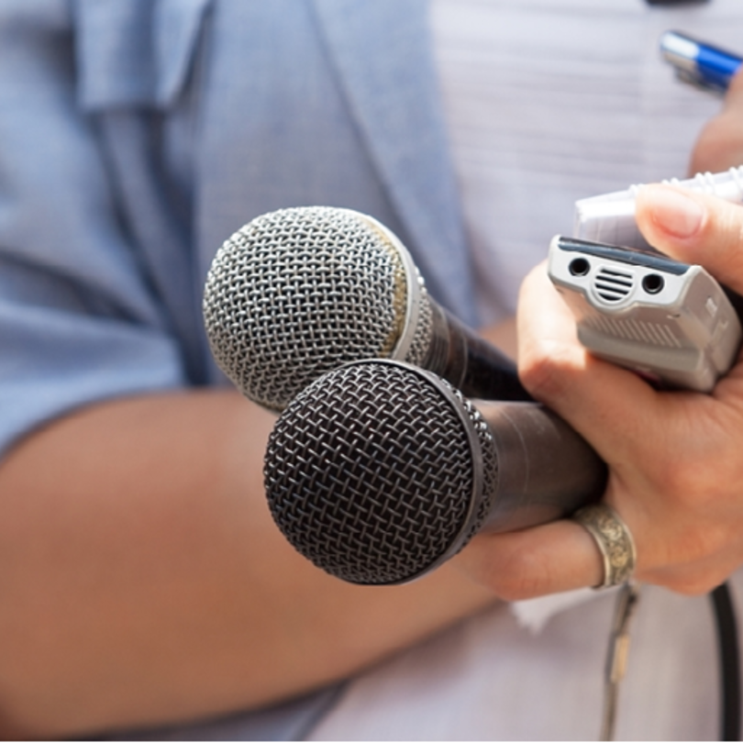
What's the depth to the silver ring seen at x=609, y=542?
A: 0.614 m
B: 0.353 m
B
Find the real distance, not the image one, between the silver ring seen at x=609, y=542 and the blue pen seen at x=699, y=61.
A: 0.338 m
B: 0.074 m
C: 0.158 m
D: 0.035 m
C
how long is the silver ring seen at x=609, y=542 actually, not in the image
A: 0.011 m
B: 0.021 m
B
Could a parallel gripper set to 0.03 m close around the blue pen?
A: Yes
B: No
A
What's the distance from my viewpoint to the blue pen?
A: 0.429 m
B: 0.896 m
A
